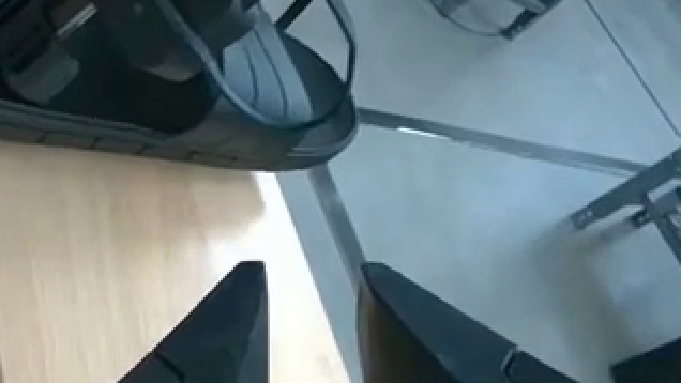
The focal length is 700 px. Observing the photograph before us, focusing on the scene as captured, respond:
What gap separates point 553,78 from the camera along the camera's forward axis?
384.1 cm

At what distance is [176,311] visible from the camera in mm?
349

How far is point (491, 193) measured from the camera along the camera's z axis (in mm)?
2704

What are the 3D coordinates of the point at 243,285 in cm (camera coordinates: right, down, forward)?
(-1.3, 1.3, 9.4)

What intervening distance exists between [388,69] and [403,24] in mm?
398

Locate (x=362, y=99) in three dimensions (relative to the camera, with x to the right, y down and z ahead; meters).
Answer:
(0.070, -0.323, 2.454)

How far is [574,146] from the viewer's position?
3.502 m

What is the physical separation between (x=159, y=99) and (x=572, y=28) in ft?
15.048

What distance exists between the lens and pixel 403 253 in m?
2.125

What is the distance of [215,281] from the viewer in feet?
1.233

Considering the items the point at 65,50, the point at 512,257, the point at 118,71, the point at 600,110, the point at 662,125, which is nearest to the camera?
the point at 65,50

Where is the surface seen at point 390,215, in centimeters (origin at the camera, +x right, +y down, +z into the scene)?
(14.7, 7.1, 219.3)

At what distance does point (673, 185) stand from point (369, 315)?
323.5cm

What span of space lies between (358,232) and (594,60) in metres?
3.020

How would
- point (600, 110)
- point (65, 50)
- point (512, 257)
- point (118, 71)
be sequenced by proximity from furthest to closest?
point (600, 110), point (512, 257), point (118, 71), point (65, 50)

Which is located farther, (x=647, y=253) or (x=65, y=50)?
(x=647, y=253)

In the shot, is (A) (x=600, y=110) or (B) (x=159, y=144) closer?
(B) (x=159, y=144)

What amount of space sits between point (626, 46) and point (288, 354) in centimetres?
525.7

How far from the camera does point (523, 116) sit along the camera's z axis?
10.826 ft

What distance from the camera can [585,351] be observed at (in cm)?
252.7

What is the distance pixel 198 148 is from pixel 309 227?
4.947ft

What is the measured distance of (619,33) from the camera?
202.59 inches

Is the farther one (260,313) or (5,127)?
(5,127)
